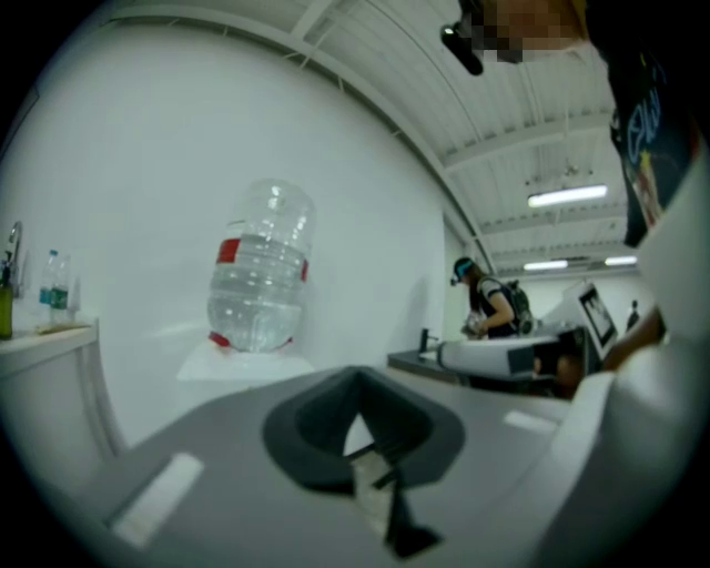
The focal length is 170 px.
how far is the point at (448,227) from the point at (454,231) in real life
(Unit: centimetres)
Approx. 28 centimetres.

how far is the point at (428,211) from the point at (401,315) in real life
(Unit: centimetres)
Approx. 112 centimetres.

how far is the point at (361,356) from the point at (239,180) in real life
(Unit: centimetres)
Approx. 100 centimetres.

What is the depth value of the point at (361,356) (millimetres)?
Approx. 860 millimetres.

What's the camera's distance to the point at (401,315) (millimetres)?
Approx. 1109 millimetres.

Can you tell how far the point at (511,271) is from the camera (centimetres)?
Approx. 402 centimetres.

